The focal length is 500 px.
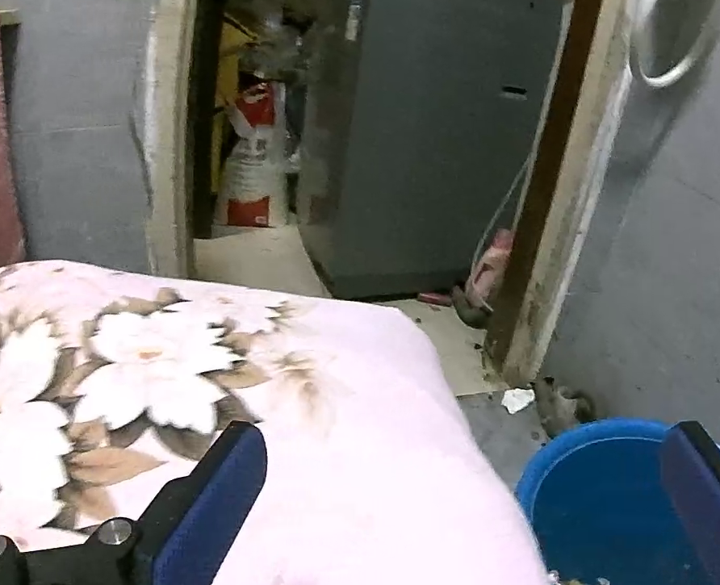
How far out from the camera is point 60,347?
28.6cm

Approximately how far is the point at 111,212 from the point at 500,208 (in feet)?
3.038

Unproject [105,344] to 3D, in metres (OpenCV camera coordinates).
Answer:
(-0.167, 0.033, 0.291)

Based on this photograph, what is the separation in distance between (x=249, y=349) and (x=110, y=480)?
11.9cm

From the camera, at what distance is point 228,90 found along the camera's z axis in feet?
4.715

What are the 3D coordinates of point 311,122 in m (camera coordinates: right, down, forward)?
(-0.157, -0.496, 1.401)

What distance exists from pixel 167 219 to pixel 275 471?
55.8cm

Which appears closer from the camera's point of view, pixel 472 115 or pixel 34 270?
pixel 34 270

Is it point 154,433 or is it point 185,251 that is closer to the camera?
point 154,433

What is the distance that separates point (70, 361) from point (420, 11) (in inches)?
37.85

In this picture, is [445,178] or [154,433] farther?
[445,178]

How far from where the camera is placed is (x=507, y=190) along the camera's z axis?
4.030 feet

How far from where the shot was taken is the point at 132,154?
636mm

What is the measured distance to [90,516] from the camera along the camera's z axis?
8.43 inches

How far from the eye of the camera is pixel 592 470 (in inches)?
17.04

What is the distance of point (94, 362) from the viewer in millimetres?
281

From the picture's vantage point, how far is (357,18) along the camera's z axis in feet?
3.186

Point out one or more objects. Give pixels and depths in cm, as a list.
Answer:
- desk [376,471]: 24.7 cm
- bucket [626,455]: 42.7 cm
